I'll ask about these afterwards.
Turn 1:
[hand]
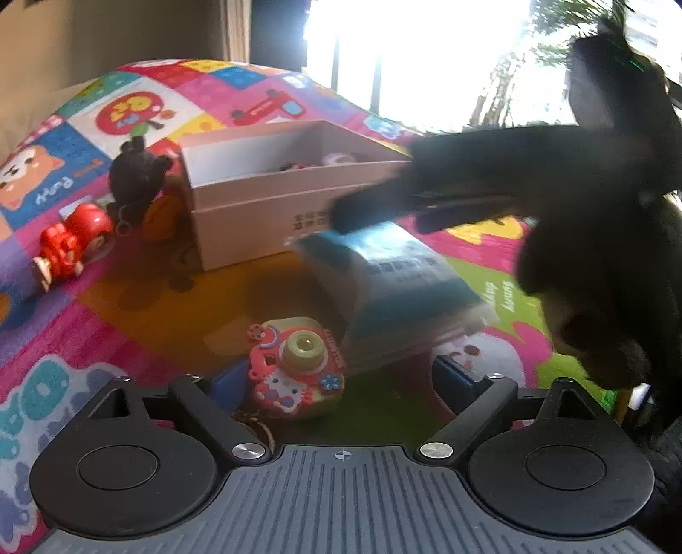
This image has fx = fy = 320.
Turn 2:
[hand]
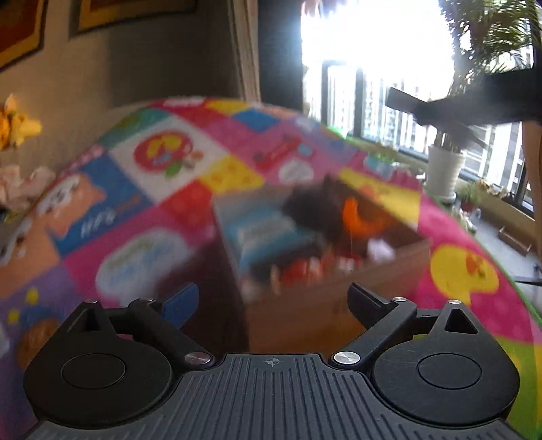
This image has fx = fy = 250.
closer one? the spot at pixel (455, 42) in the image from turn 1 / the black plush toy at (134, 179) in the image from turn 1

the black plush toy at (134, 179) in the image from turn 1

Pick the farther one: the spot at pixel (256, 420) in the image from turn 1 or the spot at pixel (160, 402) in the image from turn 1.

the spot at pixel (256, 420) in the image from turn 1

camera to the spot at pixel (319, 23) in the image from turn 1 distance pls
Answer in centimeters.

267.7 centimeters

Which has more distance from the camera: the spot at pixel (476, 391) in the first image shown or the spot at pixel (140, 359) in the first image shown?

the spot at pixel (140, 359) in the first image shown

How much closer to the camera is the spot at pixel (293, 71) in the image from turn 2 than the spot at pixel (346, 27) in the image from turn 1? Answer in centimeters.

141.9 centimeters

